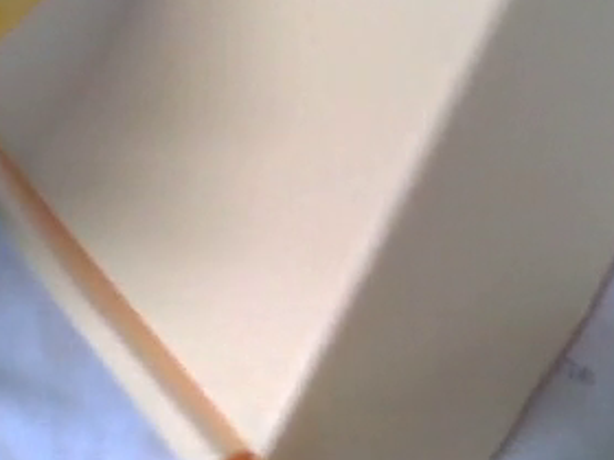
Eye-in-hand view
Find the depth of the surface at (479, 5).
Approximately 7.2 cm
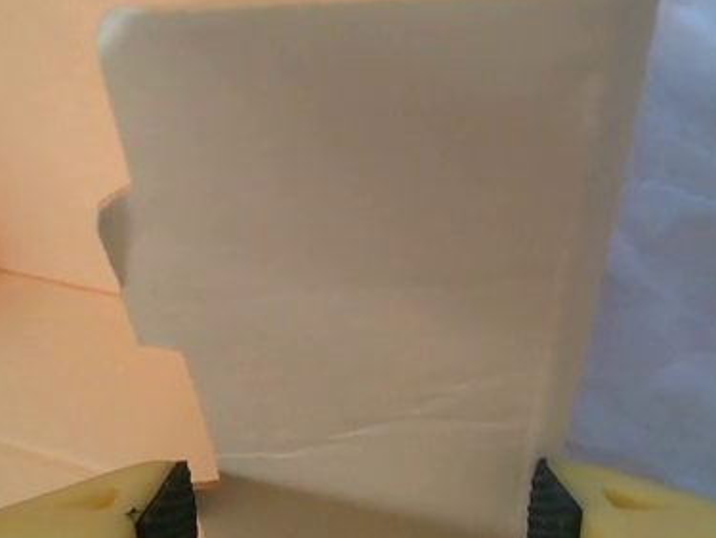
Find the depth of the surface at (632, 220).
Approximately 17.3 cm
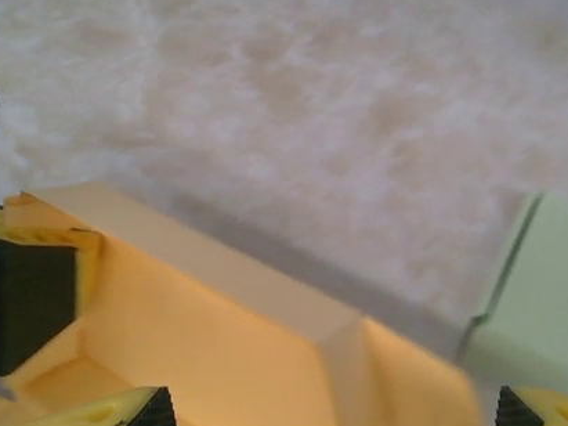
Find the depth of the surface at (386, 234).
Approximately 35.0 cm
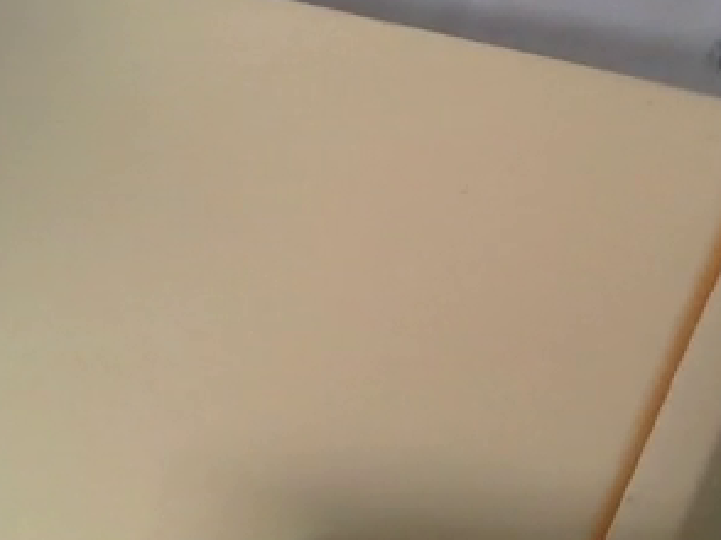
Find the depth of the surface at (450, 121).
Approximately 10.7 cm
